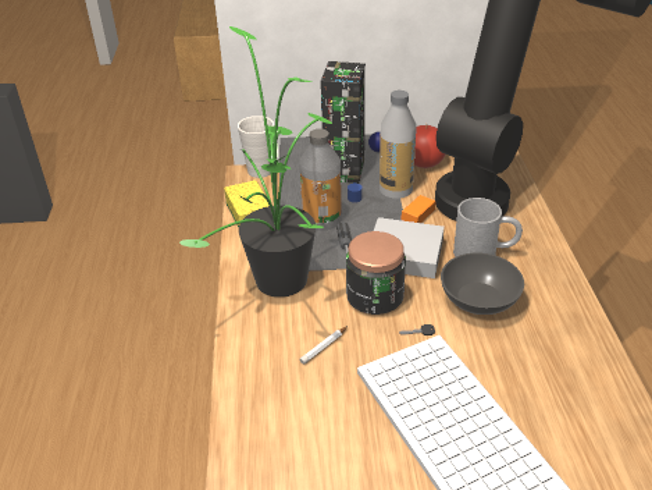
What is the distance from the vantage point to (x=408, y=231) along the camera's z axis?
116.1 centimetres

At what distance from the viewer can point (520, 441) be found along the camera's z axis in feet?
2.834

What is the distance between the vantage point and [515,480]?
2.689 feet

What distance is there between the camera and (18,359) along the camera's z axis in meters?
1.982

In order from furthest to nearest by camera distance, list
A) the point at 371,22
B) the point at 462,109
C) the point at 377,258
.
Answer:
the point at 371,22 → the point at 462,109 → the point at 377,258

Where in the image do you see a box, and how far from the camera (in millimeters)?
[345,114], 1242 millimeters

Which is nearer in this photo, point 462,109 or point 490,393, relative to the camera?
point 490,393

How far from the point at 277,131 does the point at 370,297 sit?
269 mm

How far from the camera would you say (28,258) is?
2.315 metres

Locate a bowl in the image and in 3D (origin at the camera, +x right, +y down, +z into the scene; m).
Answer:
(481,283), at (0.238, 0.058, 1.101)

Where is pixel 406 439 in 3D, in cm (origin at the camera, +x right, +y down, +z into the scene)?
(9.7, 23.3, 87.5)

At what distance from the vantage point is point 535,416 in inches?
35.76

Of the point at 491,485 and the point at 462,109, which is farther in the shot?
the point at 462,109

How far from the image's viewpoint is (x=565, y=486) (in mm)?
815

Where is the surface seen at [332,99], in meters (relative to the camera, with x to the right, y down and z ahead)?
(0.012, -0.246, 1.228)

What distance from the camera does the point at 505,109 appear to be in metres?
1.134

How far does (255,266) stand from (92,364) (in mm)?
1074

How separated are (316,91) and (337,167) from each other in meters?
0.521

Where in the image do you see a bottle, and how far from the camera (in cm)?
(321, 181), 115.7 cm

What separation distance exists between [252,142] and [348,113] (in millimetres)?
183
